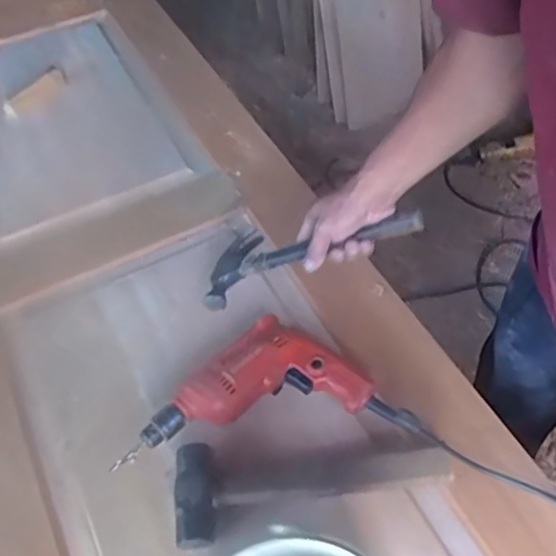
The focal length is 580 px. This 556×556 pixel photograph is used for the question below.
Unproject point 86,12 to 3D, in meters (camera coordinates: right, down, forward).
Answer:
(-0.410, -0.571, 1.300)

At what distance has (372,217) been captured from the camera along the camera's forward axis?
25.47 inches

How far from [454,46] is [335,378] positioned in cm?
38.3

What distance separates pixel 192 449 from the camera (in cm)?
66.6

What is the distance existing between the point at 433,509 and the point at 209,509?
247 millimetres

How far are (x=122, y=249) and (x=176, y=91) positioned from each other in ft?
1.28

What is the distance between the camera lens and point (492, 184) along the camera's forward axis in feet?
5.58

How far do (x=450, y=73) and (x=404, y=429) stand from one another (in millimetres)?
394

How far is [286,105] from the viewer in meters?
1.91

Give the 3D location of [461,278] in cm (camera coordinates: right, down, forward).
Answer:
(48.8, 0.0, 150.7)

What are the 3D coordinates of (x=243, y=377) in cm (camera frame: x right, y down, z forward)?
(-4.0, 11.7, 68.6)

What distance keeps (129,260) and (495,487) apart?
1.994ft

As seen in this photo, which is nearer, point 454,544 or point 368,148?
point 454,544

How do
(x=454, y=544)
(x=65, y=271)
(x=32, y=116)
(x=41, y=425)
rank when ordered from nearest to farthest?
(x=454, y=544)
(x=41, y=425)
(x=65, y=271)
(x=32, y=116)

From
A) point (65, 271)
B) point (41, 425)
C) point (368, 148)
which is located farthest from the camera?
point (368, 148)

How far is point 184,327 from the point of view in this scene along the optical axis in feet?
2.67

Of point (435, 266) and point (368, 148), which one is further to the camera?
point (368, 148)

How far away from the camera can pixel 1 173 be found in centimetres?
97.9

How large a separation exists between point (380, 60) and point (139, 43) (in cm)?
82.8

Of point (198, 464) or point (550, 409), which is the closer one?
point (198, 464)

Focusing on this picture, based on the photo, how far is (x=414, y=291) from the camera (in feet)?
4.82

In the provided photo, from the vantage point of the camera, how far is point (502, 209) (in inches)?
65.20

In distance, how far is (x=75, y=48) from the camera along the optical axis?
1.21 metres
